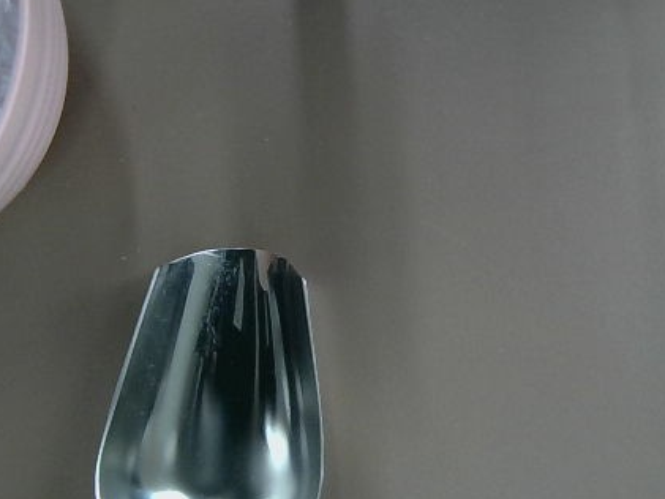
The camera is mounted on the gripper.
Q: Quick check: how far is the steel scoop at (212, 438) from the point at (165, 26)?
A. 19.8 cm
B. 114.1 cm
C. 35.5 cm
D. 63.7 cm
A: A.
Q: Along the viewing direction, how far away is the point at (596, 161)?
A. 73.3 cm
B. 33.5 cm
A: B.
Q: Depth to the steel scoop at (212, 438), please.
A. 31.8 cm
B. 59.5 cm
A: A.
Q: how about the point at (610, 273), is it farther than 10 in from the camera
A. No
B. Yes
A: B.
